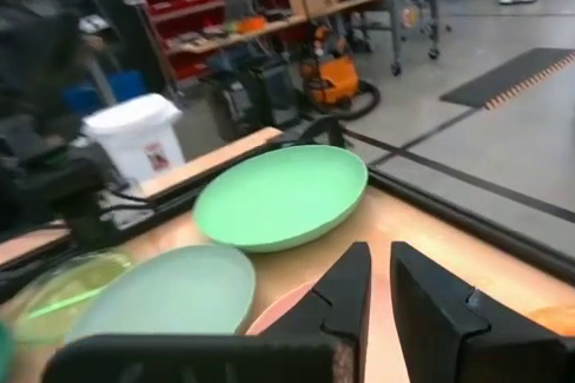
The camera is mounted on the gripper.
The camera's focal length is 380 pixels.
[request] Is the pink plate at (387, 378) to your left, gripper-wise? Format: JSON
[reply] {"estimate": false}
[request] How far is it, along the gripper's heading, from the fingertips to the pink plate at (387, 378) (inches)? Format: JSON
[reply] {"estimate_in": 5.6}
